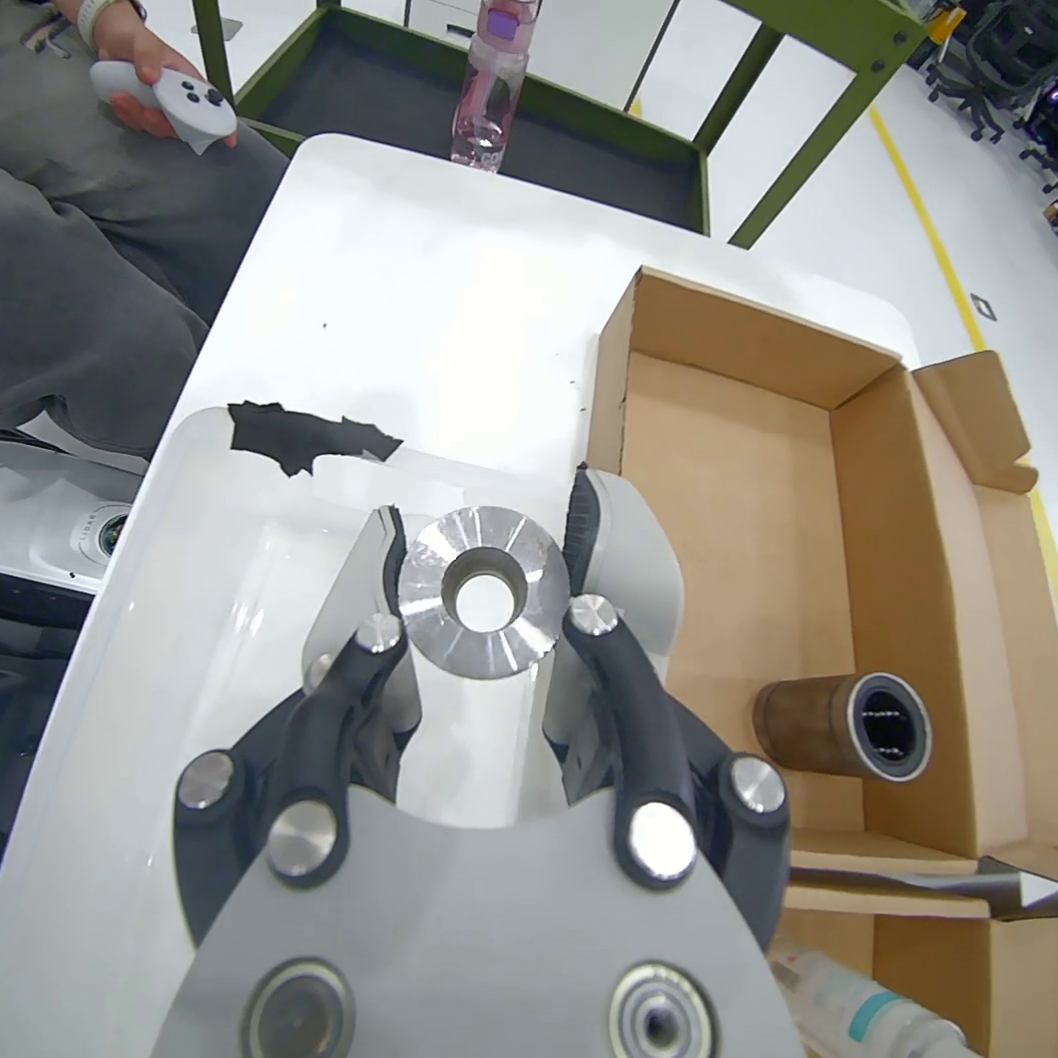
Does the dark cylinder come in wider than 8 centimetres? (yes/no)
No.
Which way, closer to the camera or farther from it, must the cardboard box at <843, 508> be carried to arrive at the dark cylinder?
Closer.
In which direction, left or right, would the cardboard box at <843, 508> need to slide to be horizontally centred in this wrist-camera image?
Left.
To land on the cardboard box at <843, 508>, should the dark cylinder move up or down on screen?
Up.
